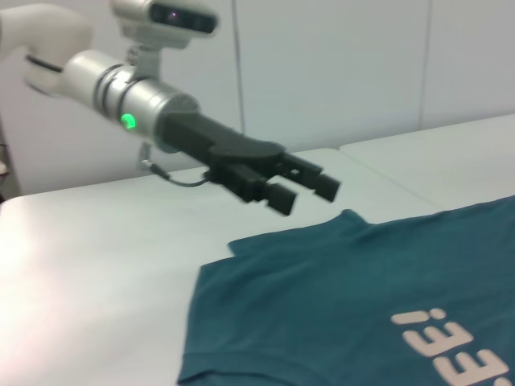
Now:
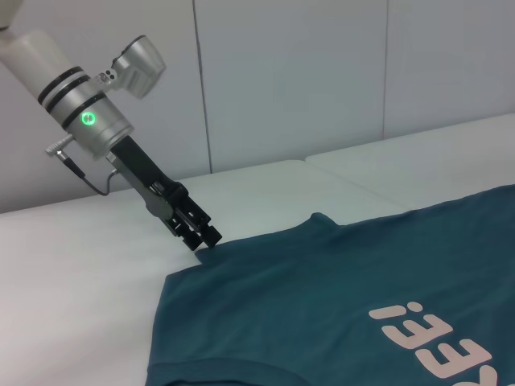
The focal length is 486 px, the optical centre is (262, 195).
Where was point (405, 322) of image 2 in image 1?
[426, 329]
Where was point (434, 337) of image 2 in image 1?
[454, 345]
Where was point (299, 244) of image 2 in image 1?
[329, 241]
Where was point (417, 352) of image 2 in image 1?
[435, 360]
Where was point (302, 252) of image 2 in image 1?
[331, 249]
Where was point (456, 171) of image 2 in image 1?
[493, 170]
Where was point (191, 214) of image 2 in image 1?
moved
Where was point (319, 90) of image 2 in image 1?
[358, 80]
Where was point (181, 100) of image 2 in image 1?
[220, 88]
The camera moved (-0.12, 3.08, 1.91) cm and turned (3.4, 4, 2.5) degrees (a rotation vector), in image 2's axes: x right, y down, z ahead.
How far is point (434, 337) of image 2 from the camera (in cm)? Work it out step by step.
Same point in image 1: (454, 345)
Lens distortion: small
Without the rotation = (454, 345) rotated by (-3.4, -4, -2.5) degrees = (426, 365)
Shift in y = 365 − 337 = 28 px
Pixels from centre = 365 − 195 = 170 px
Depth = (focal length × move down − pixels from centre × move ahead) / shift = (486 × 3.08 − 170 × 1.91) / 28 = (1496.88 − 324.7) / 28 = 1172.18 / 28 = 41.9 cm
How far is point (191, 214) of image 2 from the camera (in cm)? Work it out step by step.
Same point in image 1: it moved, so can't triangulate
Estimated depth ≈ 53.8 cm
